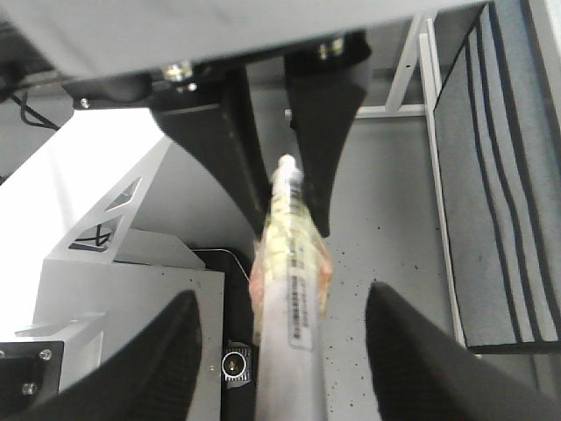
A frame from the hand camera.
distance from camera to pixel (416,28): 0.84 meters
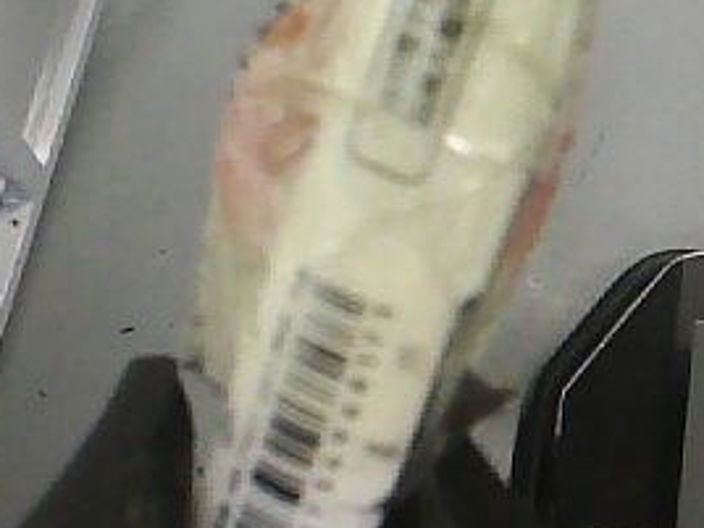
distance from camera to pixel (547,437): 0.96 meters
